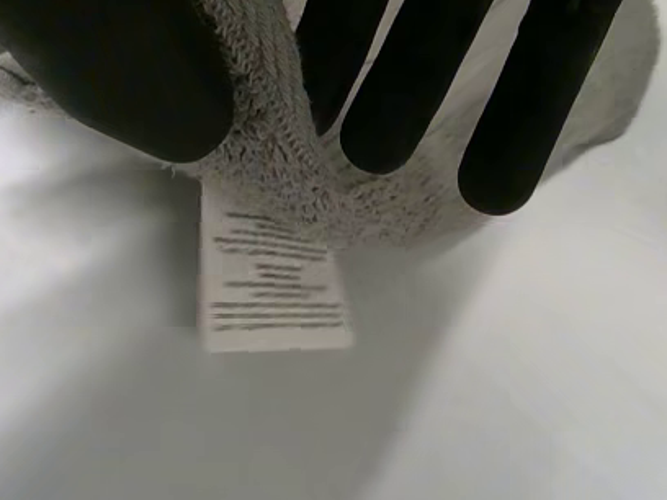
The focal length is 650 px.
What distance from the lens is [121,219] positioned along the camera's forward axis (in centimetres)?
16.8

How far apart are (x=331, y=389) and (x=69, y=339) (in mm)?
64

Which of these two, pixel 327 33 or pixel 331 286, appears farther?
pixel 331 286

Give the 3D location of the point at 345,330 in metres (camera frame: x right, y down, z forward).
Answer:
(0.003, 0.021, 0.177)

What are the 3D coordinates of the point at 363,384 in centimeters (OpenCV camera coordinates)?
(0.8, 3.4, 17.1)

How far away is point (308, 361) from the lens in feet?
0.550

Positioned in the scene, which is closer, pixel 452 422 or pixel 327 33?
pixel 327 33

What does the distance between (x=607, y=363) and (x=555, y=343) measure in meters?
0.020

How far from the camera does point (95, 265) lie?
0.158 meters

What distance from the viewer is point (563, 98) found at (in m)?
0.120

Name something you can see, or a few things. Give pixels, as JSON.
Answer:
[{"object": "white care label", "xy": [270, 278]}]

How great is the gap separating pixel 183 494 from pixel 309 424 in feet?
0.112

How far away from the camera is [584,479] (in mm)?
185

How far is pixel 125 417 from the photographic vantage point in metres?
0.142

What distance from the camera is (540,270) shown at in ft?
0.741

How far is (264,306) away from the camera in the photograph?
0.170 metres

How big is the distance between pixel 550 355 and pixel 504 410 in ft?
0.098

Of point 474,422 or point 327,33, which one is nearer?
point 327,33
